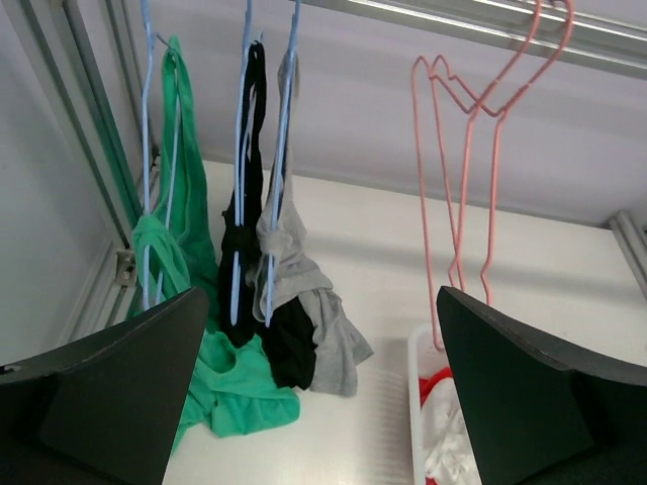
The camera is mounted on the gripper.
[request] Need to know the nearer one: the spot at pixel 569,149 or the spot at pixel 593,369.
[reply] the spot at pixel 593,369
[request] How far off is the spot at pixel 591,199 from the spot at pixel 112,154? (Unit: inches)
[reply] about 38.5 inches
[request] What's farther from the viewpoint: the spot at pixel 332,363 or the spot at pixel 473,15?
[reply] the spot at pixel 332,363
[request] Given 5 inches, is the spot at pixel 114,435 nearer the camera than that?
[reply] yep
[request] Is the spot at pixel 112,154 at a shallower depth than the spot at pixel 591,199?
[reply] yep
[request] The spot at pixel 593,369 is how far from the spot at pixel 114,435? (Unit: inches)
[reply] about 3.9 inches
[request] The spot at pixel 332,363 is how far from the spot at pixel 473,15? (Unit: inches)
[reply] about 18.9 inches
